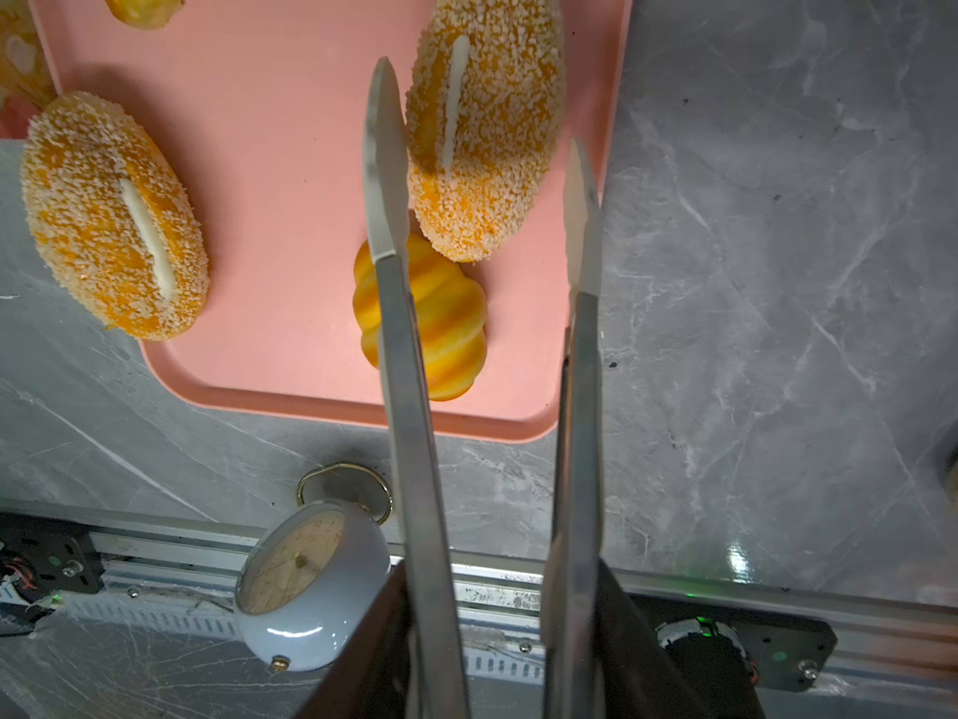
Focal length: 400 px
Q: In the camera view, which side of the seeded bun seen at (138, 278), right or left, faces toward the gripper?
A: right
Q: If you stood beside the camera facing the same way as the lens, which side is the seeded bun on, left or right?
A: left
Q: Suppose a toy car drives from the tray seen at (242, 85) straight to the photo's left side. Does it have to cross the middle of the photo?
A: no
